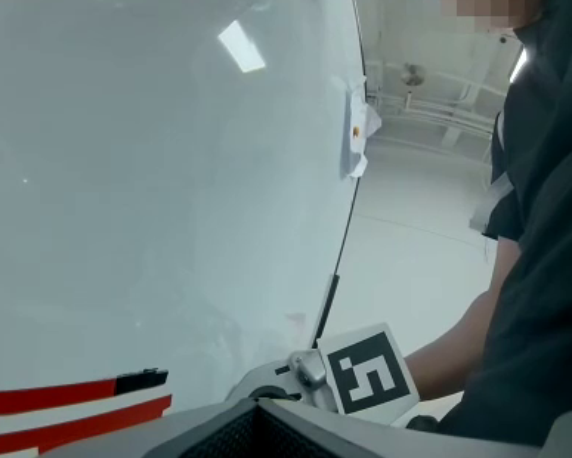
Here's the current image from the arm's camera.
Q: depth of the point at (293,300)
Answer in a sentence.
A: It's 33.6 cm away.
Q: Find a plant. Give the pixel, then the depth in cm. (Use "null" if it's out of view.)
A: null
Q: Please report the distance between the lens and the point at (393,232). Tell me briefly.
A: 210.2 cm, roughly.
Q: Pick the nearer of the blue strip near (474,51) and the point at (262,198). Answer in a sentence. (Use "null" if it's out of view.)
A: null
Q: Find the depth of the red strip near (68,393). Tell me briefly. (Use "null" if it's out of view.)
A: Roughly 4.8 cm from the viewpoint.
